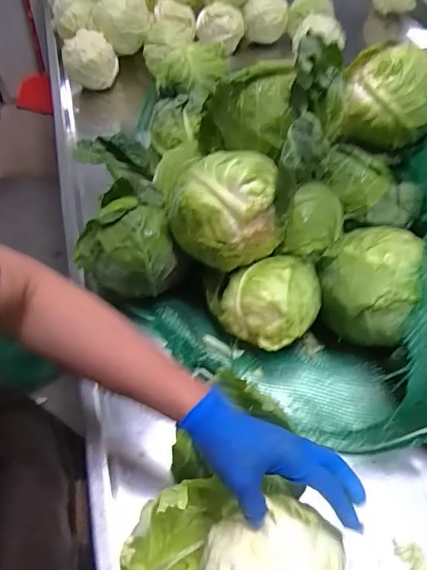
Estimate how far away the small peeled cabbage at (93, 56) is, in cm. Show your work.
Opposite edges: (90, 29), (90, 90)
Real size ~ 13.9 cm
Apparent size = 90 - 29 = 61 px
Focal length ~ 430 px
Distance from the camera = focal length * real size / apparent size = 430 * 13.9 / 61 = 98.0 cm
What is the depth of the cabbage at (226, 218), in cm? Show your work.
Opposite edges: (226, 150), (226, 272)
Real size ~ 15.5 cm
Apparent size = 272 - 150 = 122 px
Distance from the camera = focal length * real size / apparent size = 430 * 15.5 / 122 = 54.6 cm
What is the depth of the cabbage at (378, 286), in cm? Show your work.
Opposite edges: (372, 226), (372, 346)
Real size ~ 15.8 cm
Apparent size = 346 - 226 = 120 px
Distance from the camera = focal length * real size / apparent size = 430 * 15.8 / 120 = 56.6 cm
